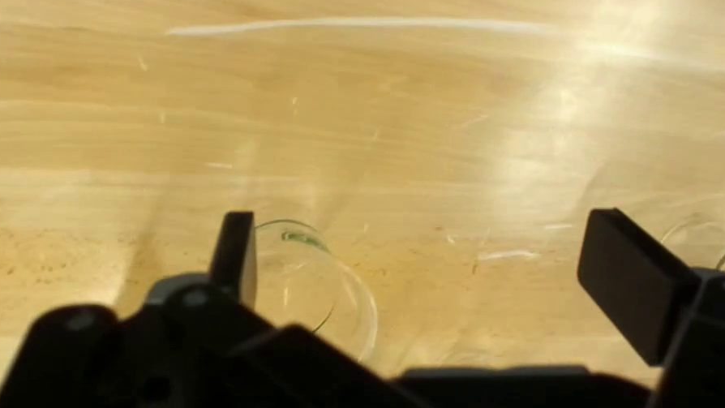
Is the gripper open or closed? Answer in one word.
Open

Tell me the distance from the viewpoint to the spot at pixel 97,332. Measure in inches.
Approx. 3.8 inches.

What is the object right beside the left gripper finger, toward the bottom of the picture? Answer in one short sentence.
It is a clear, round, see-through piece that looks like glassware.

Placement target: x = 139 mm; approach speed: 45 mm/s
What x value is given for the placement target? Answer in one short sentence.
The placement target's x value is 139 mm.

How far away does the spot at pixel 215,103 sit from the point where this was shot (inches)?
Approx. 14.3 inches.

How far is the spot at pixel 359,301 from me, looking through this camera (inches)?
Approx. 17.0 inches.

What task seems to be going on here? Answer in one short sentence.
The robot seems to be reaching down to pick up a clear glass-like object from a wooden surface.

What's the camera's distance to the spot seen at 309,280 (inches)?
Approx. 16.5 inches.

